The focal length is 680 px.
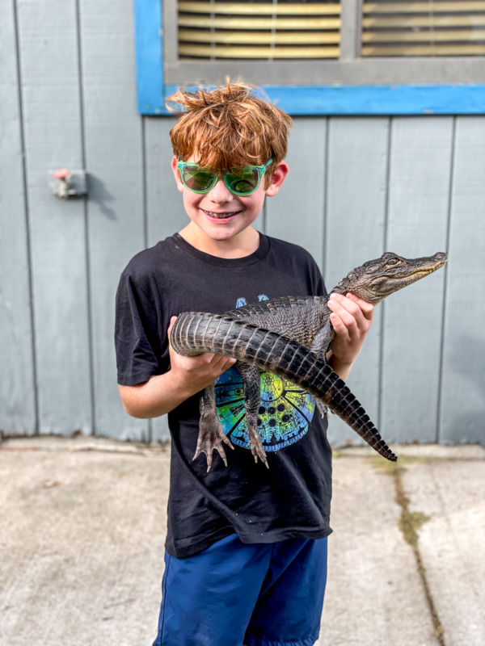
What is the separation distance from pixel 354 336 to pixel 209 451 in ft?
1.52

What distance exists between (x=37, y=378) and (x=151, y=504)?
41.8 inches

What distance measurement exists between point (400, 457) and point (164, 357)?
2304 mm

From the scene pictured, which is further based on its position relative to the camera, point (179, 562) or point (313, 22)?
point (313, 22)

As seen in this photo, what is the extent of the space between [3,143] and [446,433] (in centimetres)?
285

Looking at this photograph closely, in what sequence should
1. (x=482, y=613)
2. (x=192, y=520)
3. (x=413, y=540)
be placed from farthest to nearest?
(x=413, y=540) > (x=482, y=613) > (x=192, y=520)

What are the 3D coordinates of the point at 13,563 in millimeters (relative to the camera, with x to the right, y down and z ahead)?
(-941, 988, 2781)

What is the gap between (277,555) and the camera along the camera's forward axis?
176 centimetres

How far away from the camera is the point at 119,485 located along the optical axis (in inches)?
134

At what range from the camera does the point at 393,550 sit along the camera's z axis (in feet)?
9.39

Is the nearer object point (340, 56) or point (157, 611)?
point (157, 611)

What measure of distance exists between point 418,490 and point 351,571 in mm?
759

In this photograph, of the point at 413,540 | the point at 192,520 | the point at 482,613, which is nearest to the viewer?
the point at 192,520

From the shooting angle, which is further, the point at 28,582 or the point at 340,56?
the point at 340,56

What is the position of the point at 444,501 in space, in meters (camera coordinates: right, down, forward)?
(0.96, 0.86, 3.23)

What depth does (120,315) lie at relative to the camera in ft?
5.54

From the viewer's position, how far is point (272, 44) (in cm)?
343

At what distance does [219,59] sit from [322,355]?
2.27m

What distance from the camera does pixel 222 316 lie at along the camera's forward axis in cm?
141

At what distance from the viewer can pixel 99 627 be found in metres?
2.42

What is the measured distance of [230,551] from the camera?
1678mm

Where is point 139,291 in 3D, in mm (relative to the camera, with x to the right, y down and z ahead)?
(-255, -79, 1677)

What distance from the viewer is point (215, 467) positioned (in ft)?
5.62
